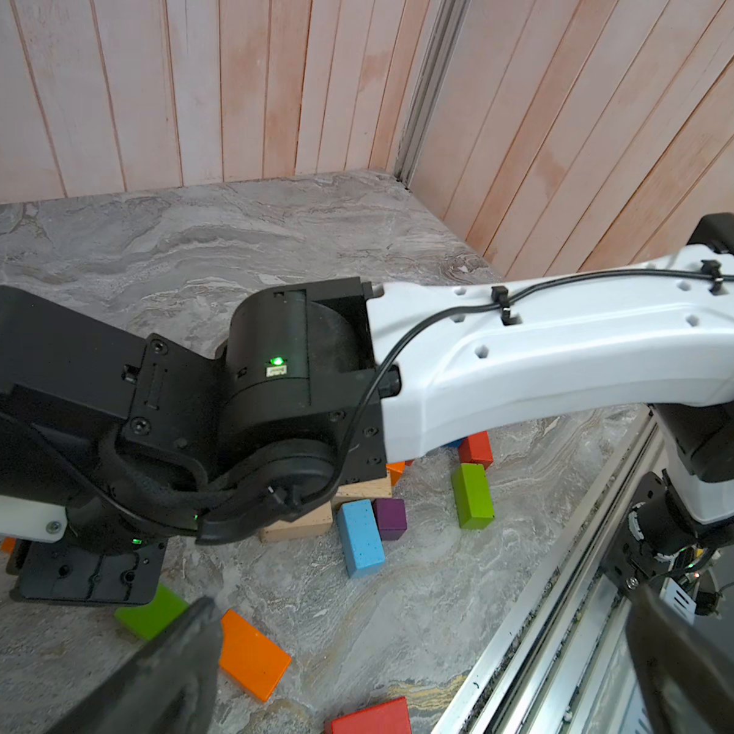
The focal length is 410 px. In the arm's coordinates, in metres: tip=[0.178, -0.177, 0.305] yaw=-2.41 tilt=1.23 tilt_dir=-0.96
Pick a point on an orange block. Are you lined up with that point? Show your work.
Orange block: at (252, 661)
Going straight down, the gripper lands at: (292, 725)
Gap right in the picture ≈ -0.036 m
Gap up in the picture ≈ 0.030 m
Picture right, in the arm's axes = (cos(yaw), sin(yaw)) = (cos(-2.41), sin(-2.41)) = (-0.744, -0.668)
Picture up, in the arm's axes = (-sin(yaw), cos(yaw)) = (0.668, -0.744)
Move = gap right * picture right + gap up * picture up = -0.036 * (-0.744, -0.668) + 0.030 * (0.668, -0.744) = (0.047, 0.002) m
Target = tip + move = (0.178, -0.177) + (0.047, 0.002) = (0.225, -0.175) m
Distance to move = sqrt(0.047^2 + 0.002^2) = 0.047 m
Lined up (within 0.02 m)? 0.047 >= 0.02, so no
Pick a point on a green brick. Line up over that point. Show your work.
Green brick: at (468, 480)
Going straight down, the gripper lands at: (292, 725)
Gap right in the picture ≈ 0.141 m
Gap up in the picture ≈ 0.195 m
Picture right, in the arm's axes = (cos(yaw), sin(yaw)) = (cos(-2.41), sin(-2.41)) = (-0.744, -0.668)
Picture up, in the arm's axes = (-sin(yaw), cos(yaw)) = (0.668, -0.744)
Move = gap right * picture right + gap up * picture up = 0.141 * (-0.744, -0.668) + 0.195 * (0.668, -0.744) = (0.025, -0.239) m
Target = tip + move = (0.178, -0.177) + (0.025, -0.239) = (0.203, -0.416) m
Distance to move = sqrt(0.025^2 + (-0.239)^2) = 0.240 m
Lined up to begin with (within 0.02 m)? 0.240 >= 0.02, so no
